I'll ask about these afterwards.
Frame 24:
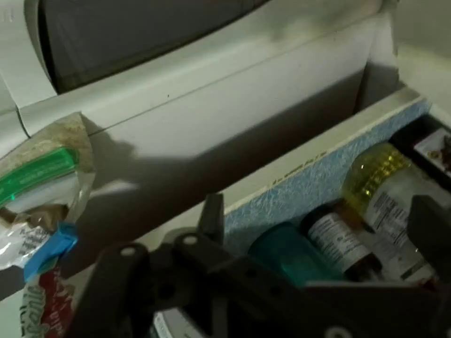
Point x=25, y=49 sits 30.1 centimeters from the camera.
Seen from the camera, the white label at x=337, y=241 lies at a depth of 38.5 centimeters.
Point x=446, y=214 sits 12.8 centimeters from the camera.
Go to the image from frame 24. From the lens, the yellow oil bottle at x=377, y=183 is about 35.6 centimeters away.
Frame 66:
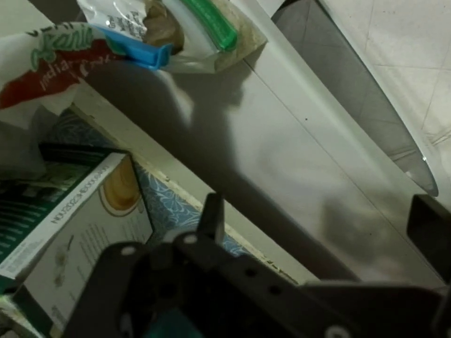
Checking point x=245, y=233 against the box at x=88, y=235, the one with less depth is the box at x=88, y=235.
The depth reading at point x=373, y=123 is 47.9 centimeters.
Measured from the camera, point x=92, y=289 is 9.3 centimeters away.
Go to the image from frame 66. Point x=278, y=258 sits 27.9 centimeters from the camera.
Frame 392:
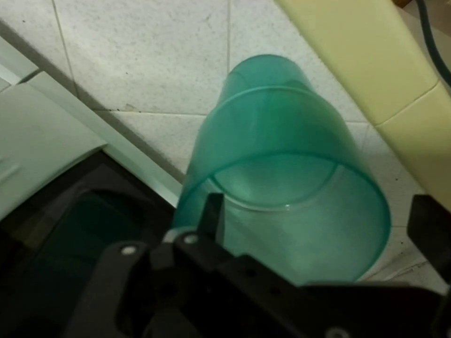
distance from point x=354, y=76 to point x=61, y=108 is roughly 18.8 centimeters
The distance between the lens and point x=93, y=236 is 20.6 centimeters.
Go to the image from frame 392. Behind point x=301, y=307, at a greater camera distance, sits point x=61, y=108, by 13.6 centimeters.
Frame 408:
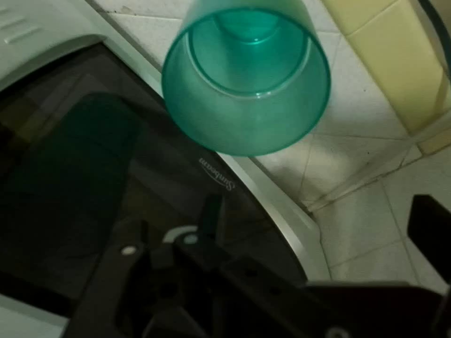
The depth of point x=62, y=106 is 22.3 centimeters.
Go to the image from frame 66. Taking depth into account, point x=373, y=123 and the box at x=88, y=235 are 41.3 centimeters apart.
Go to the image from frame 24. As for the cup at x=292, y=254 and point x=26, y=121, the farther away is the cup at x=292, y=254.
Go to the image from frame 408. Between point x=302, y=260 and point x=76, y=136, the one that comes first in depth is point x=76, y=136.
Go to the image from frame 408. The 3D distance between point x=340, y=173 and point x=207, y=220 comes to 30.9 centimeters.
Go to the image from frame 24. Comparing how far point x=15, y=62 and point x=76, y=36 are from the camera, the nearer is point x=15, y=62.
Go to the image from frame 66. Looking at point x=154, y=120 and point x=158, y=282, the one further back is point x=154, y=120.
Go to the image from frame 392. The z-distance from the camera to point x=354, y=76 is 23.1 centimeters.
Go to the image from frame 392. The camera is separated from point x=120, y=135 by 24.3 centimeters.
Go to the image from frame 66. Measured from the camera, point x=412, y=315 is 8.2 centimeters away.
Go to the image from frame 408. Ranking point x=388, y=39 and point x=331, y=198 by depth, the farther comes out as point x=331, y=198.
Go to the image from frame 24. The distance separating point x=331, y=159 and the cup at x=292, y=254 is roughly 10.9 centimeters.
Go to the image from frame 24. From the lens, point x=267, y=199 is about 32.9 centimeters away.
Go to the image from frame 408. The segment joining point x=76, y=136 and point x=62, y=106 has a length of 2.0 centimeters.
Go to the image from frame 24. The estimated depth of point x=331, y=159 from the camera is 34.5 centimeters.
